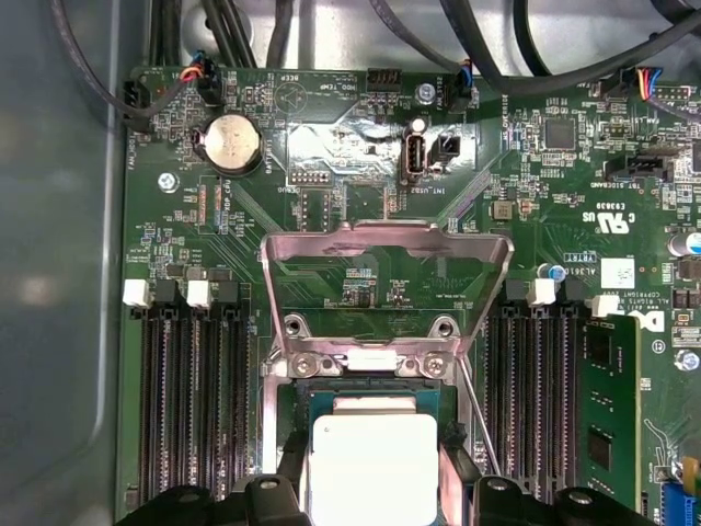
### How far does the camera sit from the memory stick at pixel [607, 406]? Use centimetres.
14.1 centimetres

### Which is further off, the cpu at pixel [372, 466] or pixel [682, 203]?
Pixel [682, 203]

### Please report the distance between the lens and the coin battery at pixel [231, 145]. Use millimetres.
155 millimetres

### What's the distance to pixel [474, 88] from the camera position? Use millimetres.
165 millimetres

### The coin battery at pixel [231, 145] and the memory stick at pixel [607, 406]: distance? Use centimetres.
15.6 centimetres

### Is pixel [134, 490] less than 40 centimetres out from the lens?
Yes

